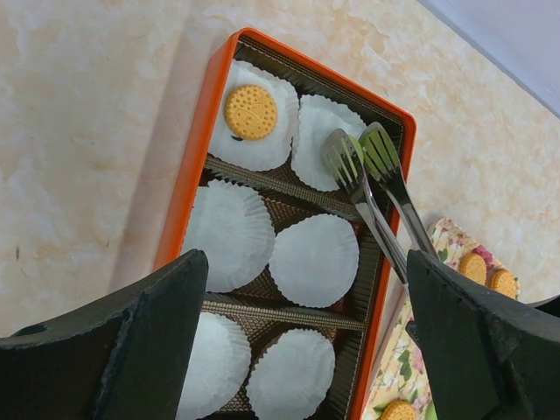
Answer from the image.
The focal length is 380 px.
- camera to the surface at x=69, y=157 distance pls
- 0.286 metres
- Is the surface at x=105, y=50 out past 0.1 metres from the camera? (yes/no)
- yes
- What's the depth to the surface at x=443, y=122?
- 0.474 metres
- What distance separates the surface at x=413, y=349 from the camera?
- 0.444 metres
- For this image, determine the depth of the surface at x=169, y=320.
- 0.113 metres
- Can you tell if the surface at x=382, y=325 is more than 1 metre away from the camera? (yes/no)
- no
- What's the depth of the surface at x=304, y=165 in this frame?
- 0.365 metres
